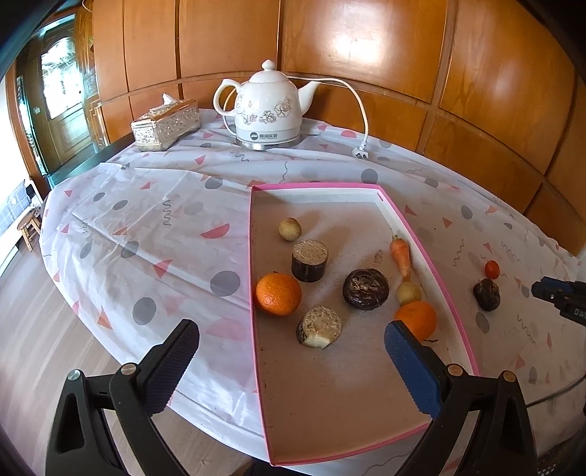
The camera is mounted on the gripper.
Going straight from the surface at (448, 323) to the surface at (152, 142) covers 26.4 inches.
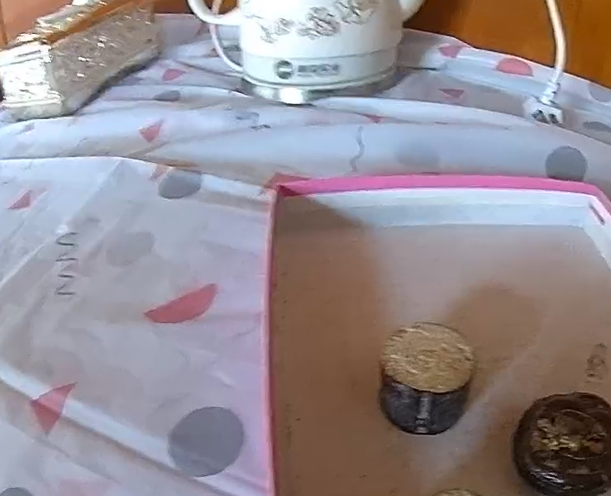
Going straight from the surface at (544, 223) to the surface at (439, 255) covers 3.0 inches.
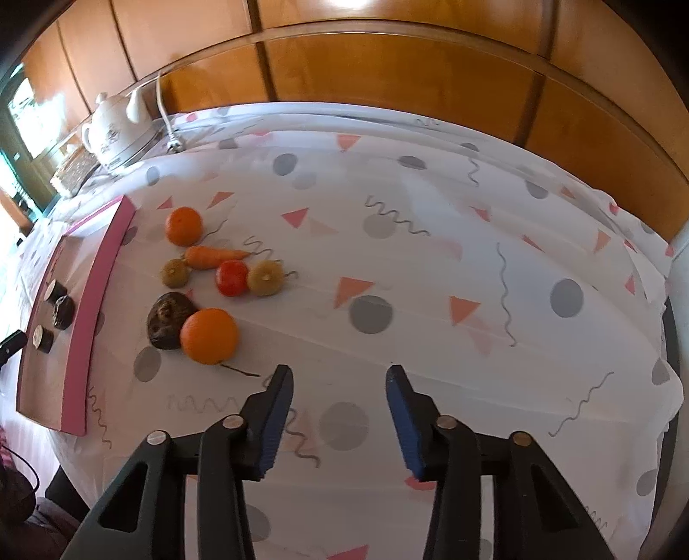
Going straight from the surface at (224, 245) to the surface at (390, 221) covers 6.1 inches.
